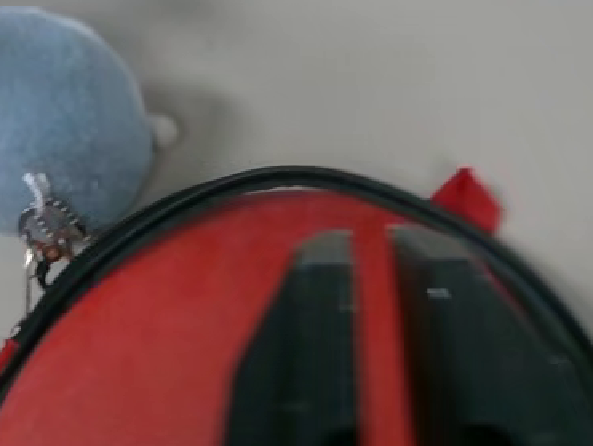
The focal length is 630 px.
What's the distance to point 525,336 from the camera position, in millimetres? Approx. 74 mm.
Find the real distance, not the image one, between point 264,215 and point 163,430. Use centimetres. Approx. 6.4 cm.
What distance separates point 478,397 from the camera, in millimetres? Approx. 66 mm.
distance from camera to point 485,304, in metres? Approx. 0.077 m.
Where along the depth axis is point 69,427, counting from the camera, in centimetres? Approx. 15.4 cm.
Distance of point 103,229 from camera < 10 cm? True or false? False.
